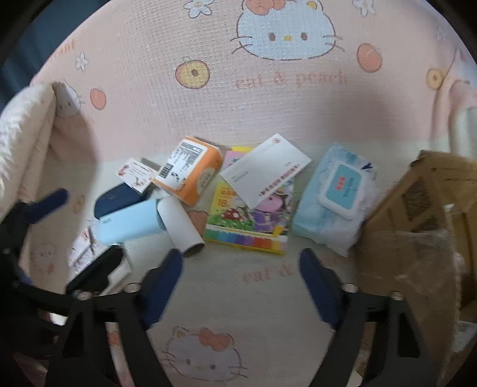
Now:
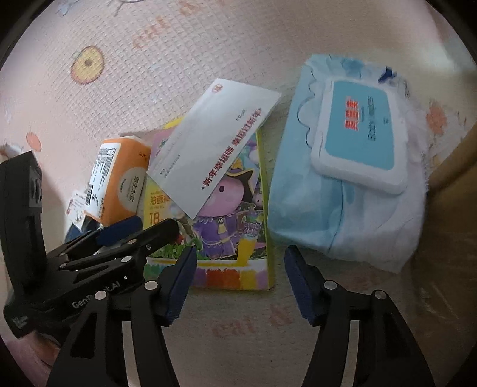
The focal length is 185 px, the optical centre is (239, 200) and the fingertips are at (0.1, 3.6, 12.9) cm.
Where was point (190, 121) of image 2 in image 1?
[256, 154]
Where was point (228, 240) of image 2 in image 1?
[269, 224]
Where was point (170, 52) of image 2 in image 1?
[257, 103]
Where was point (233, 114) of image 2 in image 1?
[283, 162]
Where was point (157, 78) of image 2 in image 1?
[241, 114]
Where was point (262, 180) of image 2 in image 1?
[292, 200]
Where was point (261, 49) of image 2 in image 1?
[308, 125]
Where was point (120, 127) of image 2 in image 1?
[197, 132]
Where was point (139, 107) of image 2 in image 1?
[219, 126]
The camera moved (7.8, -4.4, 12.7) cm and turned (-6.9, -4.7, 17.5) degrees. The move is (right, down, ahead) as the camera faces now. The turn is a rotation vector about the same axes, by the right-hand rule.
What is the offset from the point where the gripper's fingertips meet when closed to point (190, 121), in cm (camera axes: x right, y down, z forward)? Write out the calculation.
Match in image 1: (256, 154)
Lens distortion: too large to triangulate
Depth by eye: about 18.5 cm
Right of the camera: about -5.3 cm
Down from the camera: about -8.7 cm
From the fingertips = (right, down, depth) - fingertips = (-5.3, -8.7, 18.5) - (0.1, 3.6, 12.9) = (-5.4, -12.3, 5.6) cm
Between the fingers? no
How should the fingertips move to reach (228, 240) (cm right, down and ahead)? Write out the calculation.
Match in image 1: (269, 224)
Lens distortion: small
Corrected for the turn = (269, 224) rotated by (6.9, 4.7, -17.5) degrees = (287, 190)
Parallax in x = 287 - 228 = 59 px
Pixels from centre = 287 - 239 = 48 px
Depth = (focal length * move right - pixels from centre * move ahead) / parallax = (185 * 7.8 - 48 * 12.7) / 59 = (1443 - 609.6) / 59 = 833.4 / 59 = 14.1 cm
Right of the camera = (x - centre x) * depth / focal length = (228 - 239) * 14.1 / 185 = -0.8 cm
Down from the camera = (y - centre y) * depth / focal length = (240 - 200) * 14.1 / 185 = 3.0 cm
From the fingertips = (right, down, depth) - fingertips = (-0.8, 3.0, 14.1) - (0.1, 3.6, 12.9) = (-0.9, -0.6, 1.2) cm
Between the fingers? maybe
